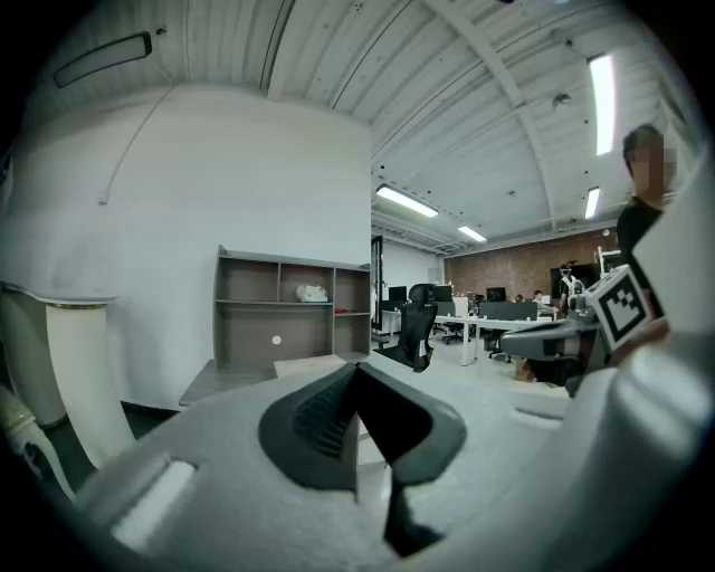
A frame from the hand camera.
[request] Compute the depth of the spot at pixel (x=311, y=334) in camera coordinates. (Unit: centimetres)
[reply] 100.1 centimetres.
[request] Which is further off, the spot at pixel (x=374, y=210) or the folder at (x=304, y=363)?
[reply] The spot at pixel (x=374, y=210).
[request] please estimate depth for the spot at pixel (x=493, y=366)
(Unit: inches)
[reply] 81.0 inches.
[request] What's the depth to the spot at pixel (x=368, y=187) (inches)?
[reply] 51.6 inches.
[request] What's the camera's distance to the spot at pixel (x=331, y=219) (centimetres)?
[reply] 112.1 centimetres.
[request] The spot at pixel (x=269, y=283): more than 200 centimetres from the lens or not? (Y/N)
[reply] N.
